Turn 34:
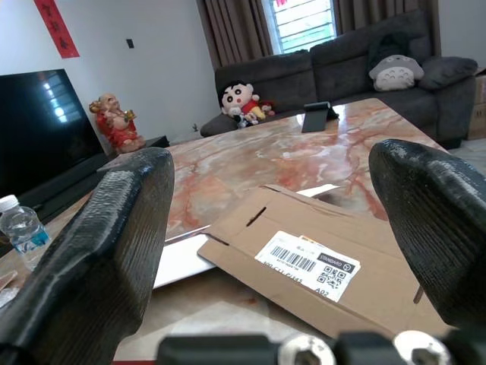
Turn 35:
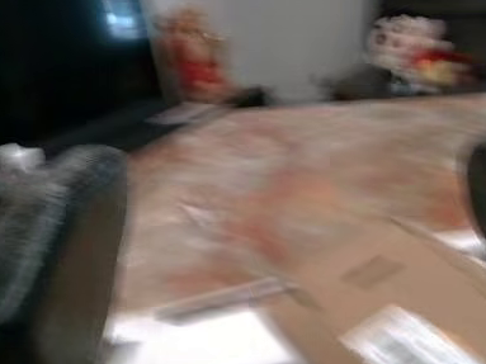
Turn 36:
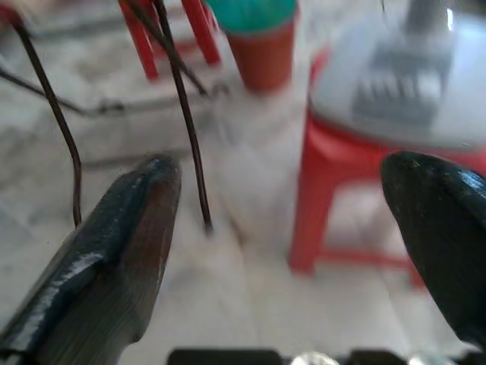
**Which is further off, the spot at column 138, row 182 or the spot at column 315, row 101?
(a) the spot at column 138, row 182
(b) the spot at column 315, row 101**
(b)

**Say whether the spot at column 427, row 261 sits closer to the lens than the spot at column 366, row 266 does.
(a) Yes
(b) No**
(a)

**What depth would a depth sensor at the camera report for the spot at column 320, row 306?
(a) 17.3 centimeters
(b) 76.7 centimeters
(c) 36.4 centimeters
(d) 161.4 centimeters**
(b)

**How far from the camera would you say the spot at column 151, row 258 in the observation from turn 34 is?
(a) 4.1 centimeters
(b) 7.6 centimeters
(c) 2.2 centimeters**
(b)

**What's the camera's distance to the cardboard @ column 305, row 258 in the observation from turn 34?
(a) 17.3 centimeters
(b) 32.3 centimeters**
(b)

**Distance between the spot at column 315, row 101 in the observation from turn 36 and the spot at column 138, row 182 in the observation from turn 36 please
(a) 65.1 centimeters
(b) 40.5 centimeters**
(b)

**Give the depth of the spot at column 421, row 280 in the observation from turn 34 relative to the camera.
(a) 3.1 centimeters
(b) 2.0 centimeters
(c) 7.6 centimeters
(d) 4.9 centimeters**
(c)

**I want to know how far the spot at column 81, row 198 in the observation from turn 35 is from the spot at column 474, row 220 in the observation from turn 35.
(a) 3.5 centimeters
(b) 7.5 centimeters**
(b)

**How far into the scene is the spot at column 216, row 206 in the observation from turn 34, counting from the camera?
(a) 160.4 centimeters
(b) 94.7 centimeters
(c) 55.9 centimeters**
(c)

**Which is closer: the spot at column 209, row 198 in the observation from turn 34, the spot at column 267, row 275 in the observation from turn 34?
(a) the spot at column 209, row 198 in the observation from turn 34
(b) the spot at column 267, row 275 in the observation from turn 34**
(b)

